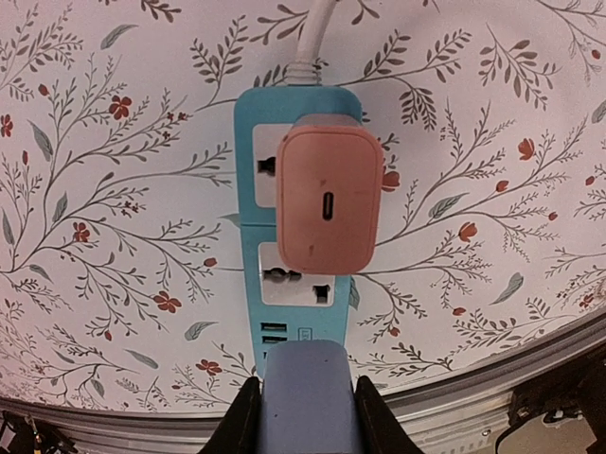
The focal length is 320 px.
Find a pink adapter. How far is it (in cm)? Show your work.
Location: (329, 165)
Opposite edges: (277, 192), (380, 196)
Span in pixels = √((380 − 277)² + (196 − 192)²) = 103 px
Physical span ≈ 2.7 cm
Distance from the camera = focal length × physical span ÷ span in pixels = 320 × 2.7 ÷ 103 = 8.4 cm
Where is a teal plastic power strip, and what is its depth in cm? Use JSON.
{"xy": [276, 323], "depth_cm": 15.6}
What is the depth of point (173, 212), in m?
0.17
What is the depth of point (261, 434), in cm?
7.1
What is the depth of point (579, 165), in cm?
14.2
